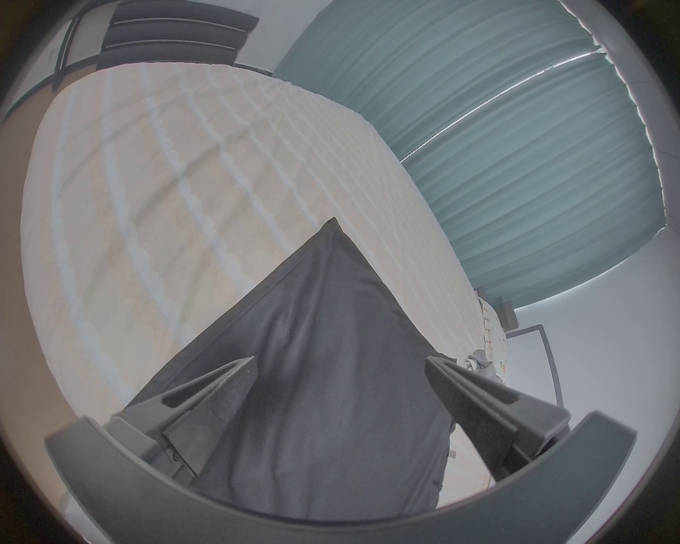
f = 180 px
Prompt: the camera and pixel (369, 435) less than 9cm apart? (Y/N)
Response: N

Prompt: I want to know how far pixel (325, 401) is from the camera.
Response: Estimated at 18.6cm.

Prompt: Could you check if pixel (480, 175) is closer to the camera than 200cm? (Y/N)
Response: Y

